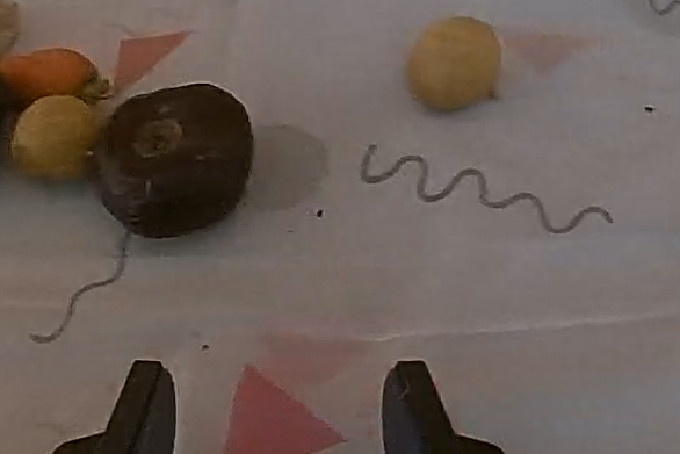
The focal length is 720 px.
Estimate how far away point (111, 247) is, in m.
0.181
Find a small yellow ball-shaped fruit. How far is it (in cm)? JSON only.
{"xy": [456, 52], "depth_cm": 19.2}
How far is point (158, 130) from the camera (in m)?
0.177
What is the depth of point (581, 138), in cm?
18.8
